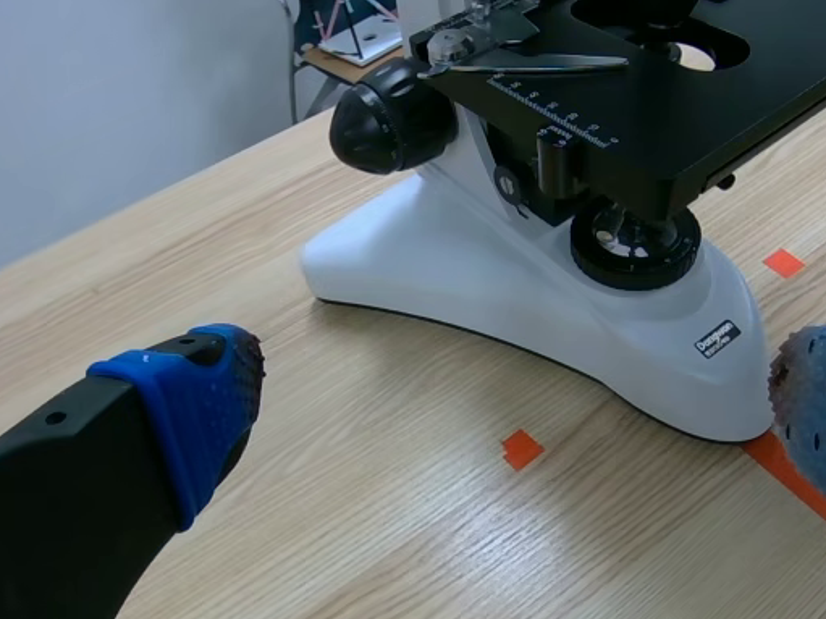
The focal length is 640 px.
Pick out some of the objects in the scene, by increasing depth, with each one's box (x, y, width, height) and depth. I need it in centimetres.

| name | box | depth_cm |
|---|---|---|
| orange tape piece | [503, 430, 42, 40] | 34.9 |
| orange tape piece | [763, 249, 42, 29] | 40.7 |

